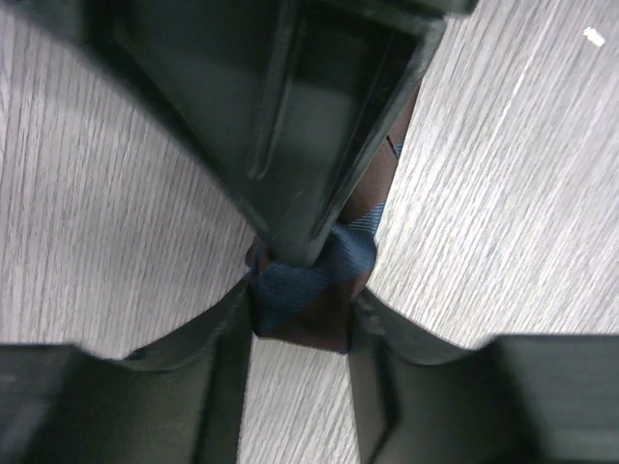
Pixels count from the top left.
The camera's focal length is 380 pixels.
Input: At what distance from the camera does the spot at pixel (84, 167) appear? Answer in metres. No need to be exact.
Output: 0.14 m
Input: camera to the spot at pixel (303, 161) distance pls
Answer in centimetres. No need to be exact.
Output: 9 cm
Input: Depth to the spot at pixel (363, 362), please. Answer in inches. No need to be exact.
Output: 4 in
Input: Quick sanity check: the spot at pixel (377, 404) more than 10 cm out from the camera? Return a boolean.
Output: false
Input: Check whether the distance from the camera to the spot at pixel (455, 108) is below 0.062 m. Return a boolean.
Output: false
